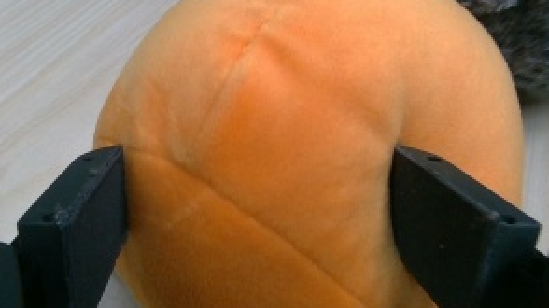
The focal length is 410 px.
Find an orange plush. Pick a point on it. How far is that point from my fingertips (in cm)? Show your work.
Where the fingertips would meet: at (253, 172), depth ≈ 11.4 cm
Orange plush: at (318, 62), depth ≈ 8.5 cm
Forward = object depth − fingertip depth = 8.5 − 11.4 = -2.9 cm
Right of the fingertips ≈ 1.1 cm
Down from the fingertips ≈ -2.5 cm
Total distance = √(forward² + right² + down²) = √((-2.9)² + 1.1² + (-2.5)²) = 4.0 cm
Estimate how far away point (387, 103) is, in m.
0.086
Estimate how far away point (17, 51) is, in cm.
23.6
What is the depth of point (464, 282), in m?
0.069
